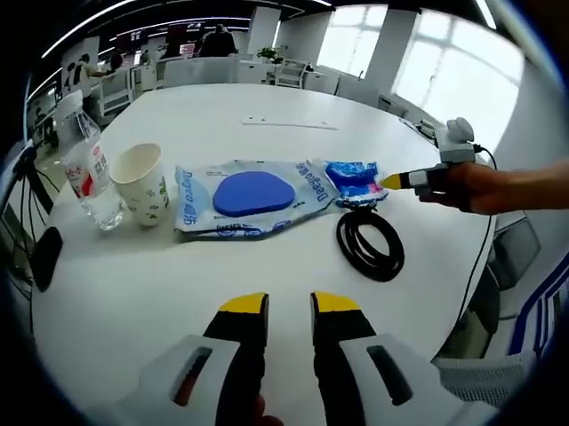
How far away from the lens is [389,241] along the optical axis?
24.2 centimetres

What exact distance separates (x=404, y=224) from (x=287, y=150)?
260 mm

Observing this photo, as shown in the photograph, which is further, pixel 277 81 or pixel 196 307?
pixel 277 81

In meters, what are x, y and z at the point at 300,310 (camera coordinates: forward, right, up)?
(0.162, 0.011, -0.095)

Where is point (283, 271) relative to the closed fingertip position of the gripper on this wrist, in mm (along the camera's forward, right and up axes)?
(63, -4, -11)

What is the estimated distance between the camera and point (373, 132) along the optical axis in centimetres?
61.5

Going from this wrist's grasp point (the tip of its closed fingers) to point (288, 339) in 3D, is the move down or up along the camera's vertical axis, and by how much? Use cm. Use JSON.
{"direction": "down", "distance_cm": 6.5}

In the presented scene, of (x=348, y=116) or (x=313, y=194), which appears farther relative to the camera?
(x=348, y=116)

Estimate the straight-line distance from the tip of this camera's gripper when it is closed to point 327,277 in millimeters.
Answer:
84

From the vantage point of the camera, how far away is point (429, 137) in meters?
1.134

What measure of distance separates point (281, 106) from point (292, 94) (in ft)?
0.864

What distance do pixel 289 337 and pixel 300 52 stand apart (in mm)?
5699

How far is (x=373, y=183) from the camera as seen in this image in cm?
33.3

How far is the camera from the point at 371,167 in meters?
0.321

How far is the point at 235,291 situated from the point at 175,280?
0.062 m

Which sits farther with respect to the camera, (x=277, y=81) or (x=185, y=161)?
(x=277, y=81)

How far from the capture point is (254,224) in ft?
0.693

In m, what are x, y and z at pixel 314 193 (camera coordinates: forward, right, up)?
(0.263, 0.034, 0.024)

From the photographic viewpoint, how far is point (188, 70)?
2.190 feet

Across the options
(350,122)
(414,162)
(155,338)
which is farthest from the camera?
(350,122)

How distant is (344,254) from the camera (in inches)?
8.41

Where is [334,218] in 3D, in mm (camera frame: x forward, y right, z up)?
(256, 62, -10)

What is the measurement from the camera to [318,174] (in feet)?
0.911

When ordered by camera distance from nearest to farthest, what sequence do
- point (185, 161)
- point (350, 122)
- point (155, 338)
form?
point (155, 338)
point (185, 161)
point (350, 122)

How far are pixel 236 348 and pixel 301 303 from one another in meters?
0.116

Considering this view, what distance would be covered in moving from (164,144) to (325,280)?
37.3 centimetres

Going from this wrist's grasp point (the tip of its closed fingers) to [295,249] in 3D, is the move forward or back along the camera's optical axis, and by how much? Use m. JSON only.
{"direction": "forward", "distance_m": 0.085}
